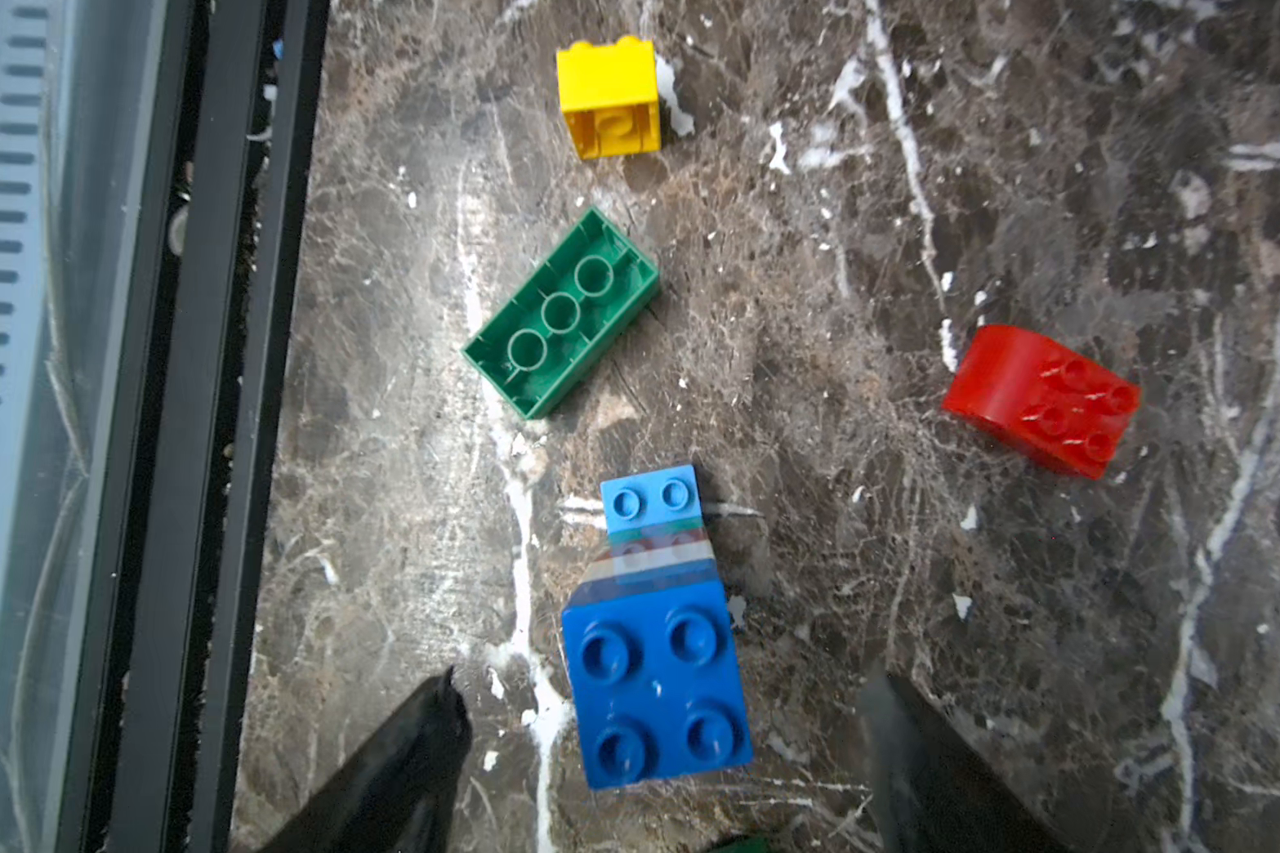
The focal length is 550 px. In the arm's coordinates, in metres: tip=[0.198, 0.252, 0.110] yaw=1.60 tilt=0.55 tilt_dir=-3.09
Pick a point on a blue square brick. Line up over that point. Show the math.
Blue square brick: pixel (658, 694)
Spot straight below the gripper: (661, 679)
Offset right in the image ≈ -0.001 m
Offset up in the image ≈ -0.003 m
Image right, in the arm's axes = (cos(yaw), sin(yaw)) = (cos(1.60), sin(1.60)) = (-0.029, 1.000)
Image up, in the arm's axes = (-sin(yaw), cos(yaw)) = (-1.000, -0.029)
Move = offset right × image right + offset up × image up = -0.001 × (-0.029, 1.000) + (-0.003) × (-1.000, -0.029) = (0.003, -0.001) m
Goal = tip + move = (0.198, 0.252) + (0.003, -0.001) = (0.201, 0.251) m
Length of the move = √(0.003² + (-0.001)²) = 0.003 m
Already lined up (within 0.02 m)? 0.003 < 0.02, so yes
